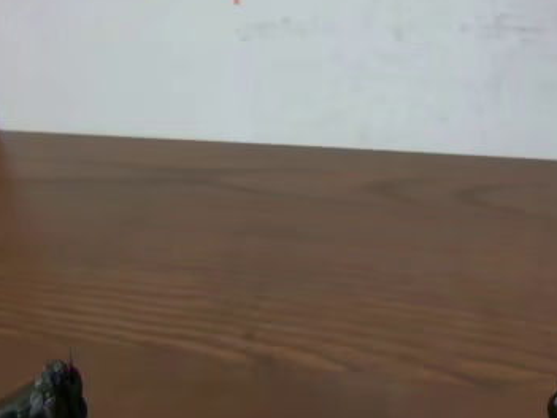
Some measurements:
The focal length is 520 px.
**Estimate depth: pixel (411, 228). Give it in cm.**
45.8 cm.

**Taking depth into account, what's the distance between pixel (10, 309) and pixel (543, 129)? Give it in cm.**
54.4 cm.

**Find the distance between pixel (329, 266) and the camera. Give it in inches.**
16.4 in.

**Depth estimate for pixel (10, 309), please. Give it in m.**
0.395 m.

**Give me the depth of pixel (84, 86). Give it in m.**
0.676 m.

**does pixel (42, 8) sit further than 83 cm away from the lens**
No.

